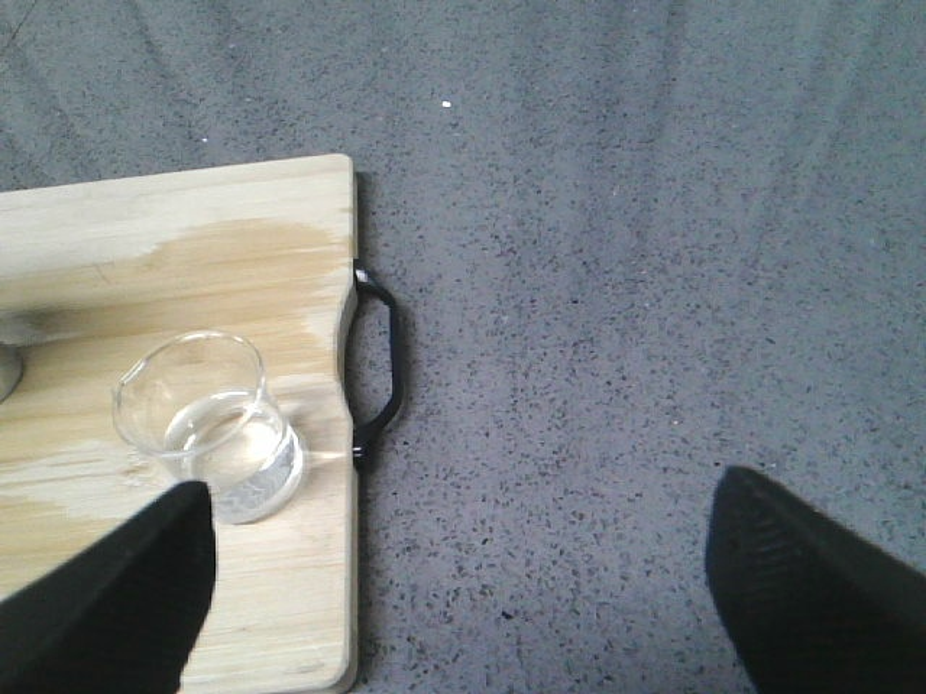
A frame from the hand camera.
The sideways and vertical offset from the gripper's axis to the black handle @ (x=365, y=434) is 1.6 inches left and 2.8 inches down.
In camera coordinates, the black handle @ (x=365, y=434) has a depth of 11.5 inches.
